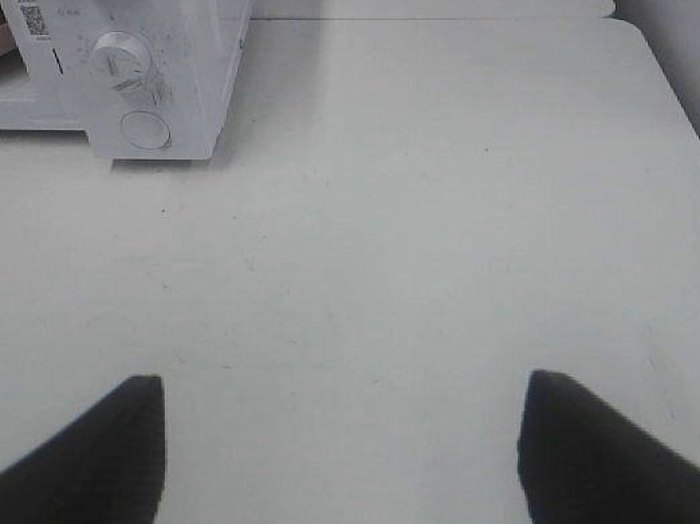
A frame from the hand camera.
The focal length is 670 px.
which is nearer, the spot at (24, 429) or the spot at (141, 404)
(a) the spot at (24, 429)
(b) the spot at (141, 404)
(b) the spot at (141, 404)
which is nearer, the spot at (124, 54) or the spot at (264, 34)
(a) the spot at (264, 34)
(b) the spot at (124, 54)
(b) the spot at (124, 54)
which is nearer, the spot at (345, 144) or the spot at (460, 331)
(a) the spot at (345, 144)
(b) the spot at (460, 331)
(b) the spot at (460, 331)
